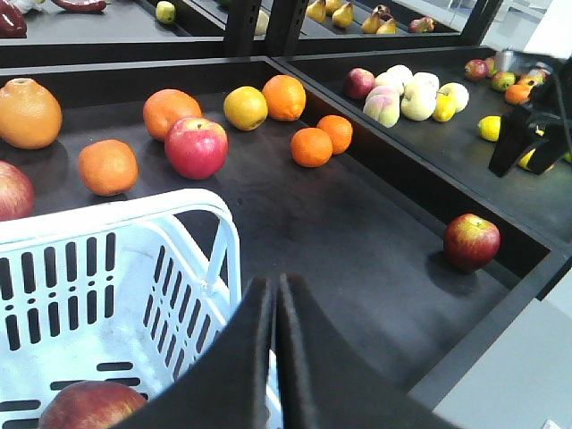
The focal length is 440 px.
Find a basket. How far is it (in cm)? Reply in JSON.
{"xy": [112, 295], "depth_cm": 43.7}
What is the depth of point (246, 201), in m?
0.682
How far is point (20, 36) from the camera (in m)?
0.885
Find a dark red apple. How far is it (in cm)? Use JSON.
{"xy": [88, 404], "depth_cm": 33.3}
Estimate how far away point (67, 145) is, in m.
0.687
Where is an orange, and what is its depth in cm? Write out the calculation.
Pixel: (108, 161)
Edge pixels: (101, 140), (115, 194)
Size in pixels = √((115 − 101)² + (194 − 140)²) = 56 px
Actual size ≈ 7.3 cm
Depth = focal length × actual size / size in pixels = 440 × 7.3 / 56 = 57.4 cm
